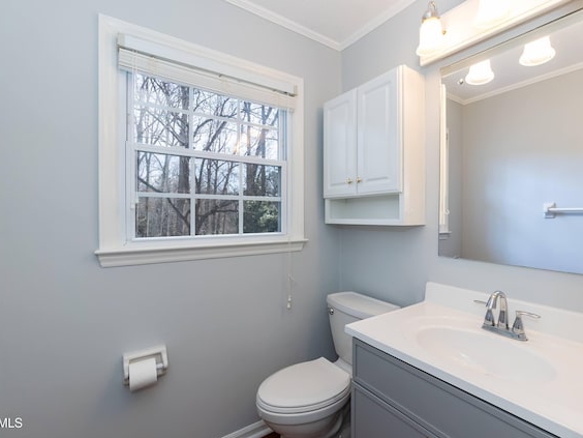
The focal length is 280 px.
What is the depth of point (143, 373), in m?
1.24
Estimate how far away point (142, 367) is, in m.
1.32
